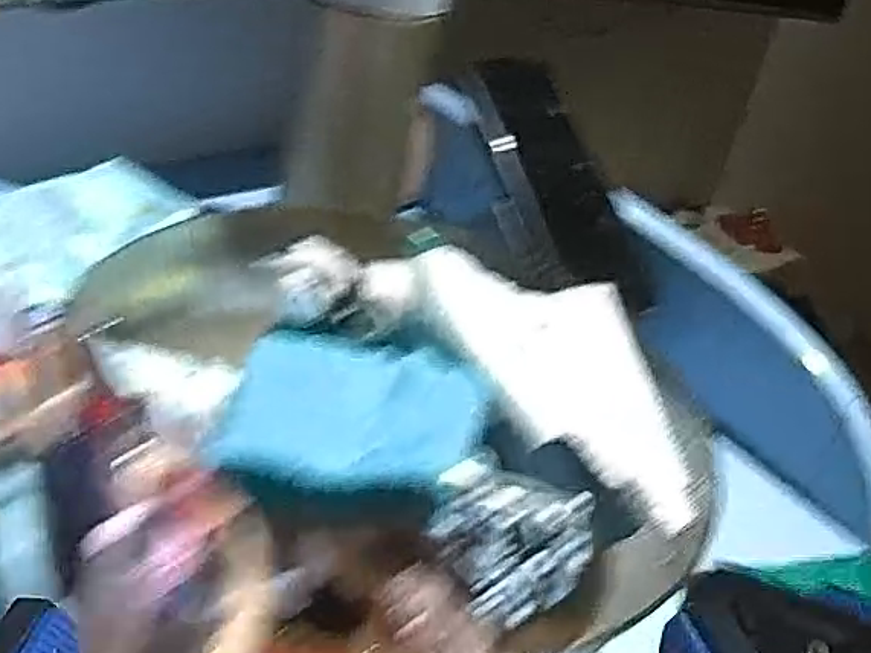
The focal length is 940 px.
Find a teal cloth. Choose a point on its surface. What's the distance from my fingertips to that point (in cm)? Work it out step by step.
Where the fingertips would meet: pixel (359, 609), depth ≈ 13.1 cm
Teal cloth: pixel (356, 415), depth ≈ 30.4 cm
Forward = object depth - fingertip depth = 30.4 - 13.1 = 17.3 cm
Right of the fingertips ≈ -0.1 cm
Down from the fingertips ≈ -1.8 cm
Distance = sqrt(forward^2 + right^2 + down^2) = sqrt(17.3^2 + (-0.1)^2 + (-1.8)^2) = 17.4 cm
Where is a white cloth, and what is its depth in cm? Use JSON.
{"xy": [556, 337], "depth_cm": 34.0}
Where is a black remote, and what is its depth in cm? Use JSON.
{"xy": [556, 186], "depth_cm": 47.8}
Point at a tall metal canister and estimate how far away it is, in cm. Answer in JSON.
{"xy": [371, 80], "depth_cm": 44.6}
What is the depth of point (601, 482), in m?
0.32
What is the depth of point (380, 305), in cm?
35.7
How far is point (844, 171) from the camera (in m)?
1.51
